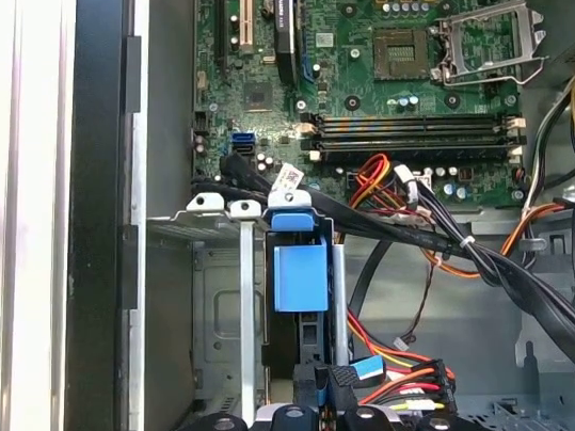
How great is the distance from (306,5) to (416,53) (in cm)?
9.3

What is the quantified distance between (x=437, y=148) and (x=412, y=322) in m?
0.130

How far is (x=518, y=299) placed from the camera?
22.9cm

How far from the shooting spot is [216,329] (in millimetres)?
318

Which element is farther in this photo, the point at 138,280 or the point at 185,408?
the point at 185,408

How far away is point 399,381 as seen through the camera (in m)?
0.179

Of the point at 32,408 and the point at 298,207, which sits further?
the point at 32,408

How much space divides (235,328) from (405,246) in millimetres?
143

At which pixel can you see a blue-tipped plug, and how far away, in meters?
(368, 368), 0.166 meters

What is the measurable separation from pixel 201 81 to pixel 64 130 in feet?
0.406

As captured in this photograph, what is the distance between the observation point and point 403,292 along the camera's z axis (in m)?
0.319

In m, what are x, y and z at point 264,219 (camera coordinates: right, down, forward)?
(-0.010, 0.002, 0.175)

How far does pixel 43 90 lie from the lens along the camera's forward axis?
351 mm

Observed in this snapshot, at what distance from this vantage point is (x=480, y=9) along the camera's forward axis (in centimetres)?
31.1

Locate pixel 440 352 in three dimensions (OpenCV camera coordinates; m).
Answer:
(0.115, 0.103, 0.313)

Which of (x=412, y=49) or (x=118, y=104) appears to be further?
(x=412, y=49)

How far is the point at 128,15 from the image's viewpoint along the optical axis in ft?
0.559

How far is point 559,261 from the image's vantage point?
0.254m
